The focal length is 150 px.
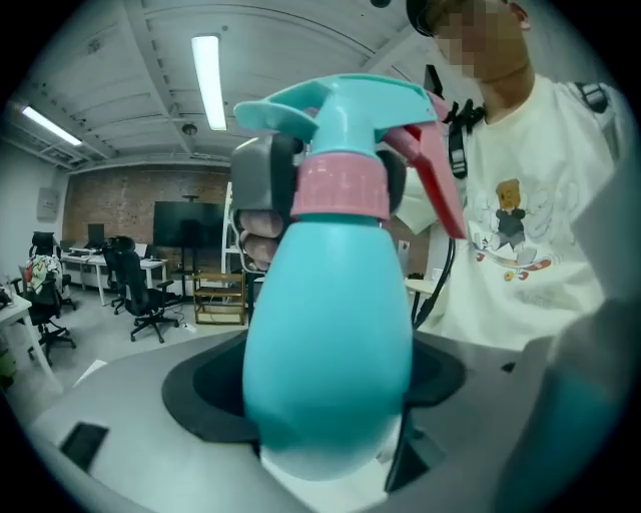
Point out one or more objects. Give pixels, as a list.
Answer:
- pink collar (341, 185)

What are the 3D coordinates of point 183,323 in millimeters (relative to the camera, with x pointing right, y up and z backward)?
(-1877, -928, -1589)

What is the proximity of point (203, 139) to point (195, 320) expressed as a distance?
3019 mm

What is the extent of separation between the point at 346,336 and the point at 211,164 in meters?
3.432

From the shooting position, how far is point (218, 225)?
2165mm

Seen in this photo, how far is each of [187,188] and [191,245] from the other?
117.8 centimetres

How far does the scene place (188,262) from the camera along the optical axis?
2.201 meters

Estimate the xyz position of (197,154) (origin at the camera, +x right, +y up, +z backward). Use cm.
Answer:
(-223.1, 188.0, -203.0)

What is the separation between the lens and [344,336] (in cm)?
5.1

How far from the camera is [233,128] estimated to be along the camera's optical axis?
69.78 inches

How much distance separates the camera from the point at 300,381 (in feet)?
0.160

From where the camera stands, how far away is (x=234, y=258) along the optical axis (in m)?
2.640

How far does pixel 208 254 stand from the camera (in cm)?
239.3

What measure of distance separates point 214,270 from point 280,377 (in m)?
3.080

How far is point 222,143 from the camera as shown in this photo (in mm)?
2131
